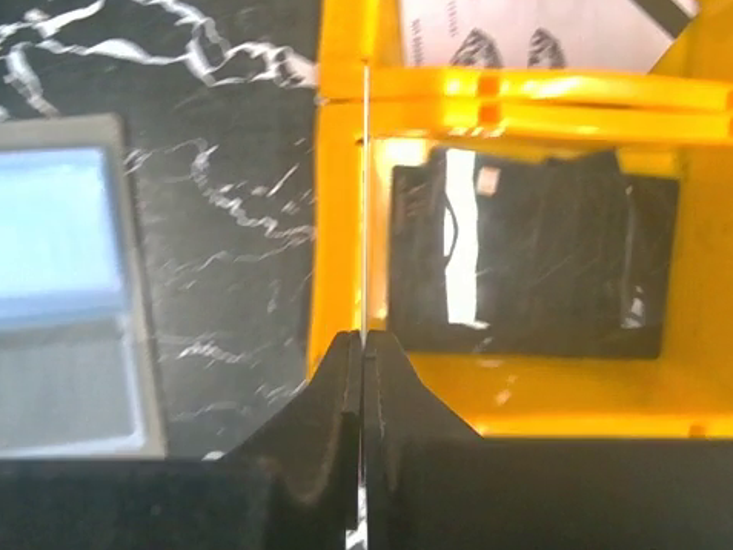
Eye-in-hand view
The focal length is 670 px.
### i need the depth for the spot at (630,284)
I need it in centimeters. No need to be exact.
31cm.

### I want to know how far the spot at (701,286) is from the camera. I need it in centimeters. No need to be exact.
29cm from the camera.

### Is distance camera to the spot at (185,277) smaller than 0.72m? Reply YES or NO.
YES

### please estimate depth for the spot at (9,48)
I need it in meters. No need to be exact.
I'd say 0.28m.

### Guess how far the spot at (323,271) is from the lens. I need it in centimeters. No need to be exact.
Looks like 27cm.

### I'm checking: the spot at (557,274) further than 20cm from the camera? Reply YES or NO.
YES

